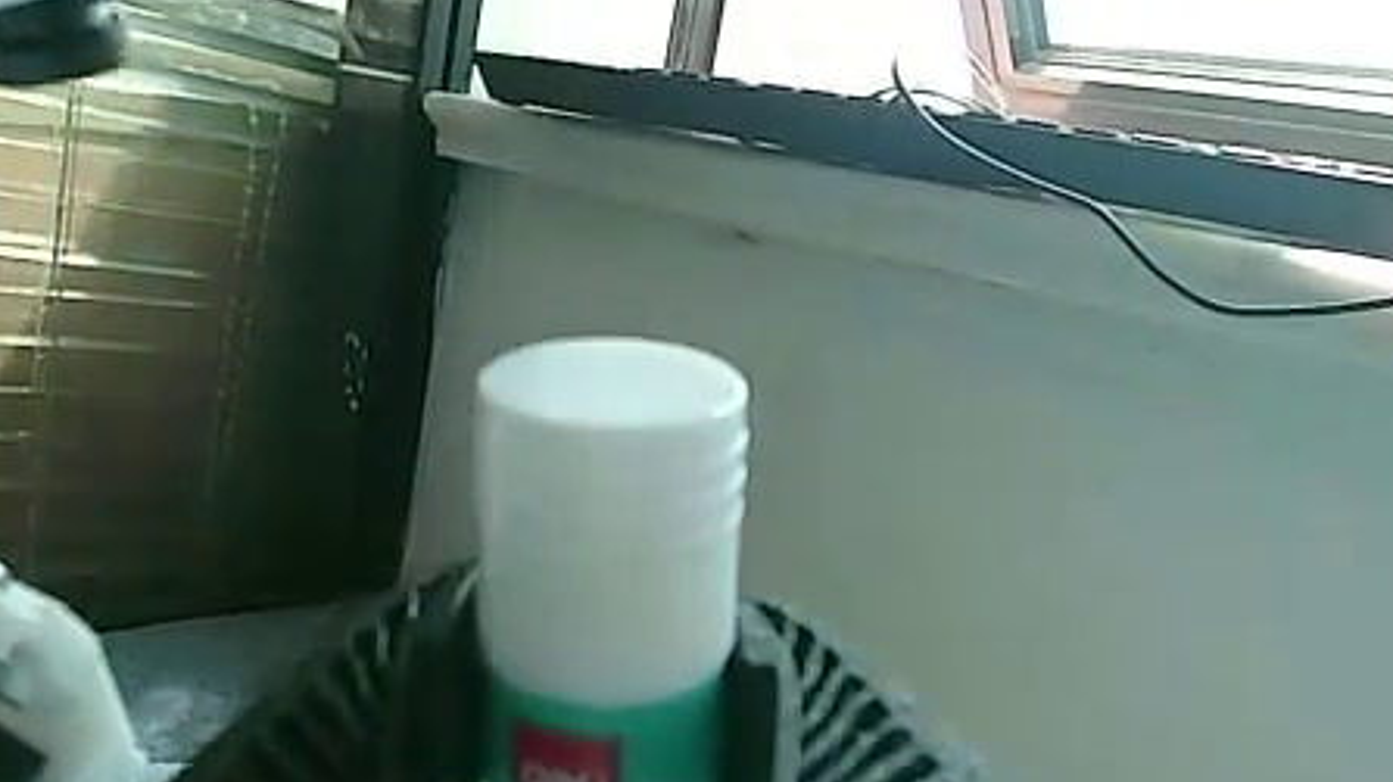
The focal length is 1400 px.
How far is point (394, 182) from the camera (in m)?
0.667
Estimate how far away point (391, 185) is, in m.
0.666
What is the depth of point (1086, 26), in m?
0.735
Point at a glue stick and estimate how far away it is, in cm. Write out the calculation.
Pixel: (612, 437)
Edge pixels: (490, 715), (718, 715)
Span in the image = 718 - 490 = 228 px
Actual span: about 1.8 cm
Distance = focal length * actual span / span in the image = 1400 * 1.8 / 228 = 11.1 cm
